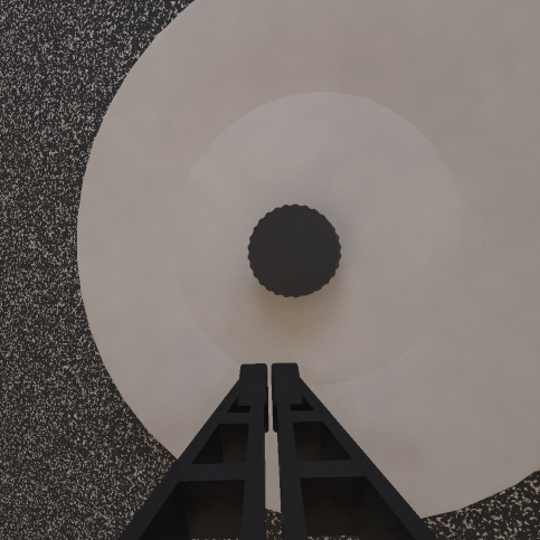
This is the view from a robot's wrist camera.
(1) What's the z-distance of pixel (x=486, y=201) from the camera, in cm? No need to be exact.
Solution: 13
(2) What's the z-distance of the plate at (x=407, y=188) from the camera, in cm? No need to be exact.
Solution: 14
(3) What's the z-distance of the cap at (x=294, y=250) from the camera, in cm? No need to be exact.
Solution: 15
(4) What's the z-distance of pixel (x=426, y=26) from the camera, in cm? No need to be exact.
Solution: 13
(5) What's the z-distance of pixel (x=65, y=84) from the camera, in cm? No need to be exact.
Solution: 22
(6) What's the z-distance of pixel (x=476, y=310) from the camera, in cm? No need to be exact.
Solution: 13
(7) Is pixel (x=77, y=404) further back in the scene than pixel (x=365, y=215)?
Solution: yes
